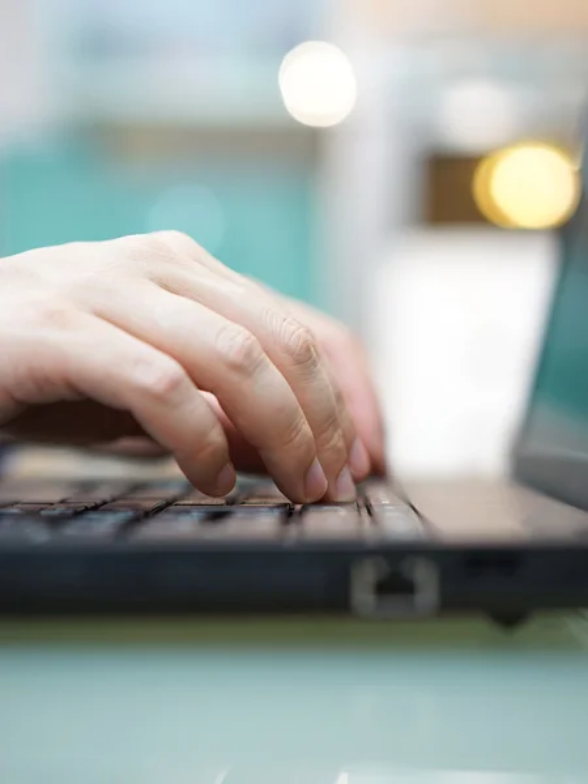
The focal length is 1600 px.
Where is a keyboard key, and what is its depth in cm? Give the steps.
Location: (212, 527)
Endpoints: (131, 531), (282, 524)
Apparent span = √((282 - 131)² + (531 - 524)²) = 151 px
True span ≈ 3.3 cm
Depth = focal length × true span / apparent span = 1600 × 3.3 / 151 = 35.0 cm
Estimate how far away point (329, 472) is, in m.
0.393
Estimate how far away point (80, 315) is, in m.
0.372
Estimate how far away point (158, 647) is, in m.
0.338
